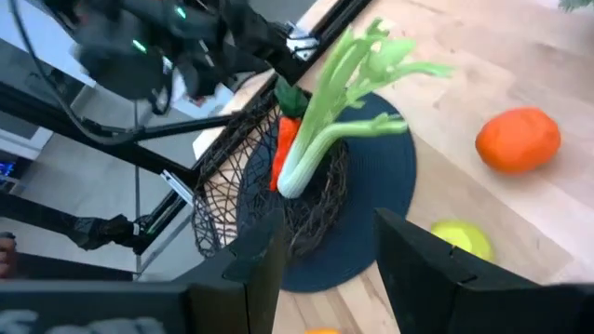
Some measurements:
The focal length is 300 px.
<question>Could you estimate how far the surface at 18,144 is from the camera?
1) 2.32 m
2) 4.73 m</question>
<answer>2</answer>
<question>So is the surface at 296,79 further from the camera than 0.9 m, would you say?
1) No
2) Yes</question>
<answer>1</answer>
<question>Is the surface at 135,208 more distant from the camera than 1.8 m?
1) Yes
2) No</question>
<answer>1</answer>
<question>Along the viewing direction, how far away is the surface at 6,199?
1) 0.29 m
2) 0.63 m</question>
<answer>2</answer>
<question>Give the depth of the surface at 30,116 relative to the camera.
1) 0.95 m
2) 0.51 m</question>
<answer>2</answer>
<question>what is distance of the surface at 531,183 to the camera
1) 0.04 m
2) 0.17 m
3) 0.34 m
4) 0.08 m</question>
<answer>3</answer>
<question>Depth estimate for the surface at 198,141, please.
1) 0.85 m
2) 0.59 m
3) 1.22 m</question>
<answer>1</answer>
